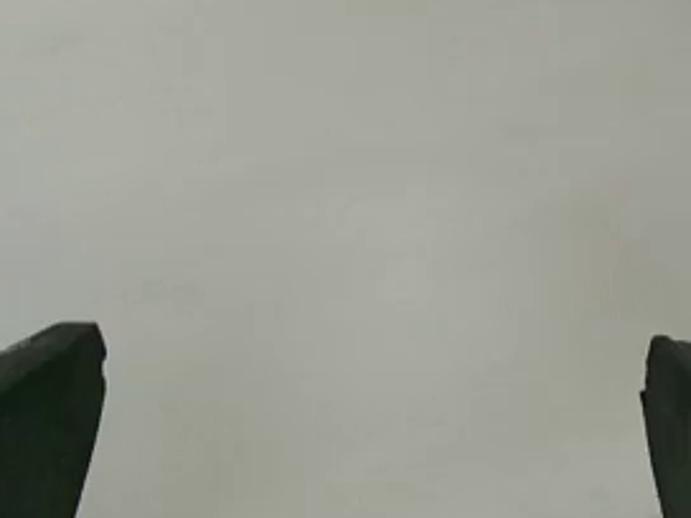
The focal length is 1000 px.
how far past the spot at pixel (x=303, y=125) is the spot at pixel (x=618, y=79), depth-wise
11.9 cm

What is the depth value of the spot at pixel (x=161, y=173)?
53.1 cm

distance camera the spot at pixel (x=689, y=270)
60.0 cm

